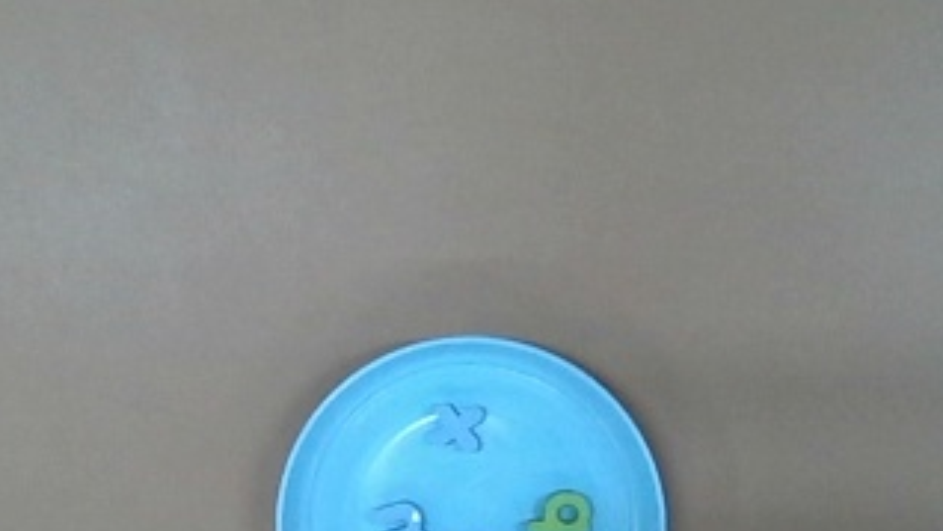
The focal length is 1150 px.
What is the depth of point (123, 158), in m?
0.600
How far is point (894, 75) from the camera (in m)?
0.572
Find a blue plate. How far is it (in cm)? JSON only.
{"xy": [470, 511], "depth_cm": 61.0}
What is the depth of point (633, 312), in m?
0.596
